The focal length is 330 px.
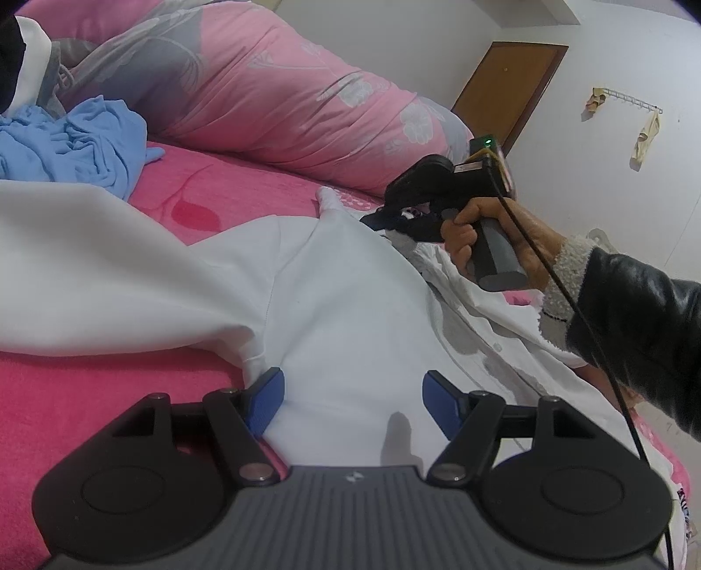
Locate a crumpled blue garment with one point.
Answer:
[79, 144]

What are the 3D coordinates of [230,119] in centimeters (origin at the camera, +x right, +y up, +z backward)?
(-15.8, 23.4, -35.5)

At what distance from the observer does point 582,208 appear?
4.222 ft

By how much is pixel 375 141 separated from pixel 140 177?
1.229ft

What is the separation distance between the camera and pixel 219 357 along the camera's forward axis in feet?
0.442

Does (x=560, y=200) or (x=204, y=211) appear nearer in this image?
(x=204, y=211)

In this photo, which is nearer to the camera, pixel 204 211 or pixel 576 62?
pixel 204 211

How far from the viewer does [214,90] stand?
317mm

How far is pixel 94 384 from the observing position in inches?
3.63

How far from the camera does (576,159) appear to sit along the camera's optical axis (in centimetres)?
132.8

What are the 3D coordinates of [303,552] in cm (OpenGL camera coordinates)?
(-0.8, -3.9, -4.0)

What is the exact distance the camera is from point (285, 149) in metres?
0.434

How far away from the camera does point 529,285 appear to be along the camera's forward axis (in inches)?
10.08

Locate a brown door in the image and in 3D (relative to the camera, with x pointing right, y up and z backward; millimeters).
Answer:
(517,87), at (1115, 1439, -1670)

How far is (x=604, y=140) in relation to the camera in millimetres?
1168

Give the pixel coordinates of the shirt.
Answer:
(341, 307)

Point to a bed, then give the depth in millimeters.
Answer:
[87, 394], 87 millimeters

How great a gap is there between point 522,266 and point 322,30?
2298 mm

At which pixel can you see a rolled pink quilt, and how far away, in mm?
(271, 96), 361 mm

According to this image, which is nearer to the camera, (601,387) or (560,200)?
(601,387)

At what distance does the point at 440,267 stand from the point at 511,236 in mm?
132

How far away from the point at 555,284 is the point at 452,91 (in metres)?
2.643
